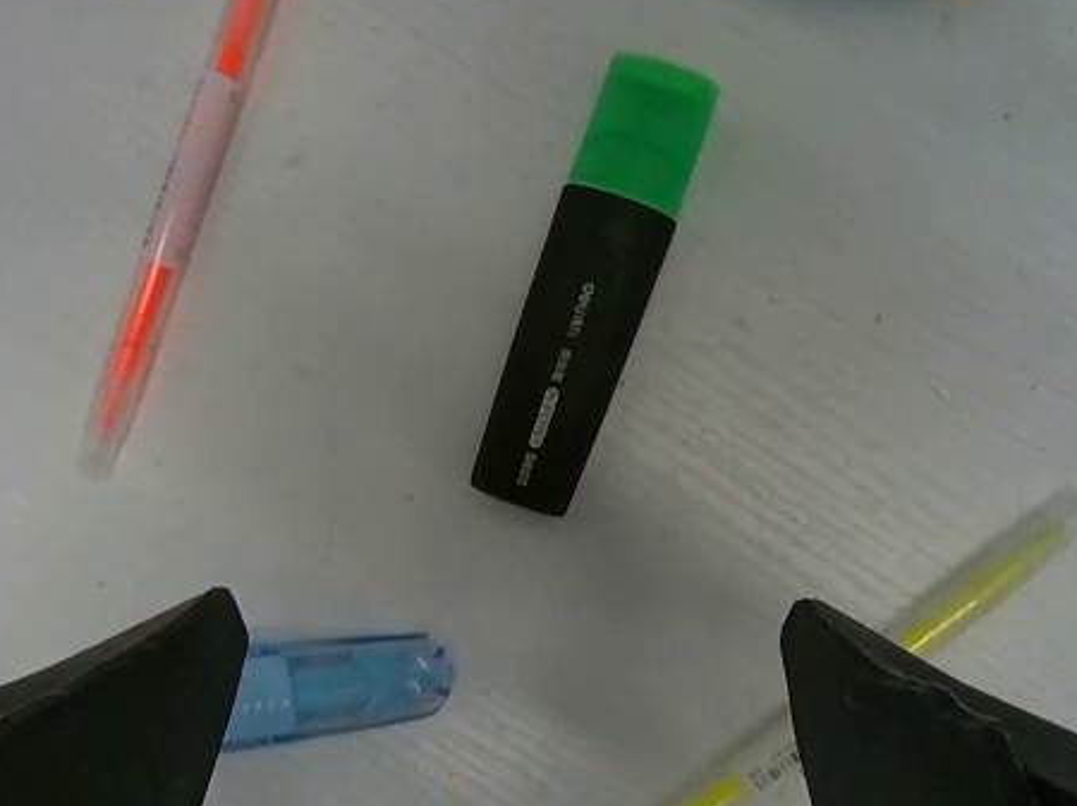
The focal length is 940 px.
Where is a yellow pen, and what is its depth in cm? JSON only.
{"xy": [953, 618], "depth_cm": 21.8}
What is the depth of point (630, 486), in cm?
22.5
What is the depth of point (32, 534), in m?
0.239
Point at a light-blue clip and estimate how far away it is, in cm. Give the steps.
Location: (333, 685)
Edges: (337, 638), (339, 733)
Apparent size = √((339 - 337)² + (733 - 638)²) = 95 px
True size ≈ 2.3 cm
Depth = focal length · true size / apparent size = 940 · 2.3 / 95 = 22.8 cm
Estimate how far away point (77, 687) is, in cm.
10.3
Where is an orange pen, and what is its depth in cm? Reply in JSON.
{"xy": [185, 194], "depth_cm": 22.9}
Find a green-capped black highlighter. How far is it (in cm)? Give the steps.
Location: (589, 386)
Edges: (519, 506), (667, 63)
Apparent size = √((667 - 519)² + (506 - 63)²) = 467 px
True size ≈ 10.5 cm
Depth = focal length · true size / apparent size = 940 · 10.5 / 467 = 21.1 cm
